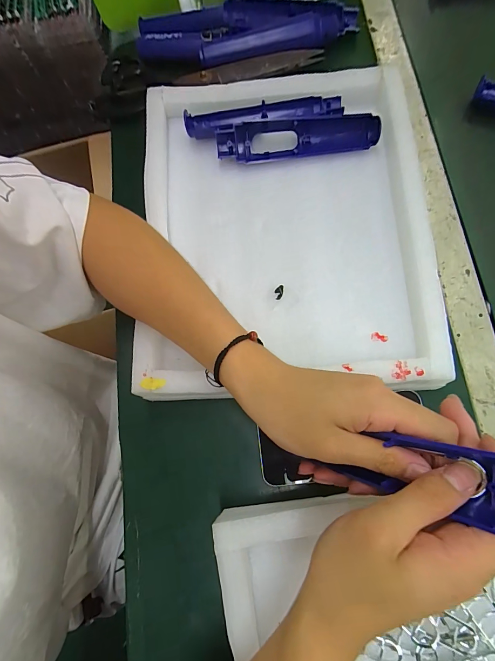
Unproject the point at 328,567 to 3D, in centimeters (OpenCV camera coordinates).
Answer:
(4.6, 13.4, 16.3)

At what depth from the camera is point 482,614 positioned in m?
0.212

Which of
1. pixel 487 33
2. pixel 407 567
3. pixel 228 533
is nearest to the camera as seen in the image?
pixel 407 567

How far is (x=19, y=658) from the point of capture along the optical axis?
236 millimetres

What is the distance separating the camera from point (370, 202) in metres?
0.348

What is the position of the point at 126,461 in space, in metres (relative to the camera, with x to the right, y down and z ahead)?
(-0.123, 0.138, 0.320)

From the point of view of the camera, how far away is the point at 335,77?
1.274ft

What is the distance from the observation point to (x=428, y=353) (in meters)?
0.272

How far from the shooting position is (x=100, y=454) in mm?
434

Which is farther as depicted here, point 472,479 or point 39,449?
point 39,449

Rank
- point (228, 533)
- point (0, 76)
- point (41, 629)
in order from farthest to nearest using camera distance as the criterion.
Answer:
point (0, 76)
point (41, 629)
point (228, 533)

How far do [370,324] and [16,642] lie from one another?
40.5 cm

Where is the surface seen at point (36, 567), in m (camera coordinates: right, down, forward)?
(-0.184, 0.210, 0.266)

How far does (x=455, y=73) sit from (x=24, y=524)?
834mm

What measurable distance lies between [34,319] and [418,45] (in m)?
0.655

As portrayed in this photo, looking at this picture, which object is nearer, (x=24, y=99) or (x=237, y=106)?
(x=237, y=106)

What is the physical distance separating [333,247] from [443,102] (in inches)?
18.46

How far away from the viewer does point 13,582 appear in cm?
22.7

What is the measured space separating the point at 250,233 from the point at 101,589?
50.4cm

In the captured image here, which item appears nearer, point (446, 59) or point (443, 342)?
point (443, 342)

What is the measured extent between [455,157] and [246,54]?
30.5cm

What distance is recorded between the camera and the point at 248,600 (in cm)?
23.0

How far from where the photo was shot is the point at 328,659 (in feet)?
0.516
